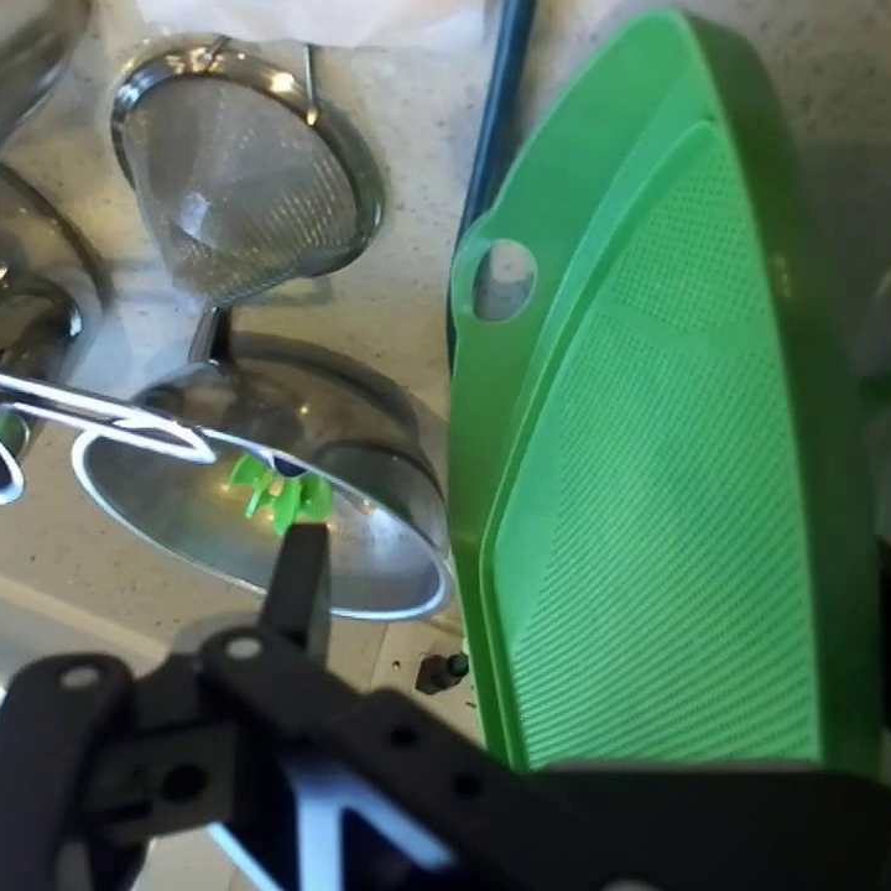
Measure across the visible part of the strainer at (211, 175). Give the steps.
Actual span ~ 7.3 cm
Opposite edges: (140, 206), (345, 120)
Apparent span = sqrt((345 - 140)**2 + (206 - 120)**2) = 222 px
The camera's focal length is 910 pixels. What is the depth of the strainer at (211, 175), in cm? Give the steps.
Distance from the camera = focal length * actual span / apparent span = 910 * 7.3 / 222 = 29.9 cm
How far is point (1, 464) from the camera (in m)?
0.40
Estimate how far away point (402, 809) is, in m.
0.08
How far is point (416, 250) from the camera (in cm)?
33.8
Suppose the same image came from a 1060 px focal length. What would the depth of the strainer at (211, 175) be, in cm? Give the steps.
Distance from the camera = focal length * actual span / apparent span = 1060 * 7.3 / 222 = 34.9 cm
